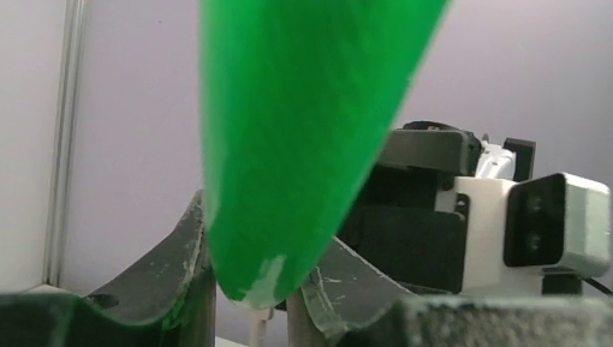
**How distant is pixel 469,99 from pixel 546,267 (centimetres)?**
67 centimetres

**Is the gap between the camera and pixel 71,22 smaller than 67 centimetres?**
nope

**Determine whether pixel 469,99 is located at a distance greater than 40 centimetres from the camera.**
yep

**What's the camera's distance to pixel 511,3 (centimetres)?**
83 centimetres

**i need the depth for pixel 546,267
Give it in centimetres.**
24 centimetres

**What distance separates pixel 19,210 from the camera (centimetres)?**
96 centimetres

